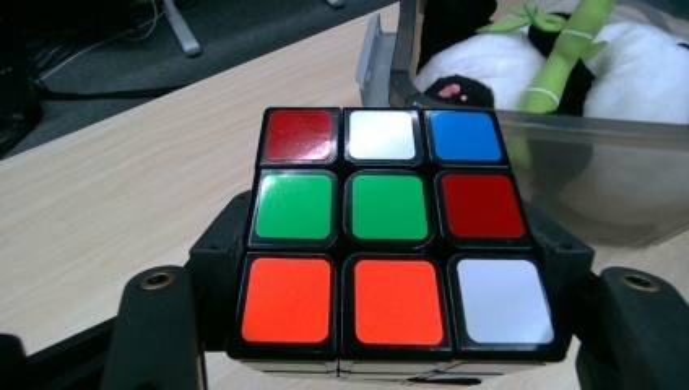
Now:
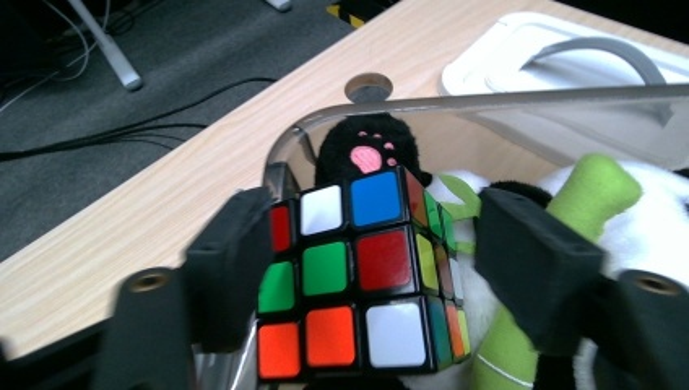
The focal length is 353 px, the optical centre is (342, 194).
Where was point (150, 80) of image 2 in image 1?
[208, 50]
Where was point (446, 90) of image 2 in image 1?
hidden
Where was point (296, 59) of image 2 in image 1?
hidden
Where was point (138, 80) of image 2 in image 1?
[198, 48]
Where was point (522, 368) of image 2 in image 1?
[555, 88]
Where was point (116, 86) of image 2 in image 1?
[176, 52]
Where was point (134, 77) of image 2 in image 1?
[194, 45]
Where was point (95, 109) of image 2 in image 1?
[155, 68]
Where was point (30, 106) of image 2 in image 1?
[98, 58]
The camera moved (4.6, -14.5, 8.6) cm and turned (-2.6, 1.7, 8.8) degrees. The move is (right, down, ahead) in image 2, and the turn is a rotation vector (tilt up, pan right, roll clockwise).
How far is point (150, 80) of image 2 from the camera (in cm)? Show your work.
Same point in image 1: (208, 50)
Lens distortion: small
With the camera's turn undone = (208, 50) rotated by (2.6, -1.7, -8.8) degrees = (171, 53)
Shift in y = 53 - 80 = -27 px
Pixels from centre = 53 - 194 = -141 px
Depth = (focal length × move down - pixels from centre × move ahead) / shift = (353 × (-14.5) - (-141) × 8.6) / (-27) = (-5118.5 - (-1212.6)) / (-27) = -3905.9 / (-27) = 144.7 cm
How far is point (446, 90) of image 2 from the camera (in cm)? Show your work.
Same point in image 1: hidden, so can't triangulate
Estimated depth ≈ 34.5 cm
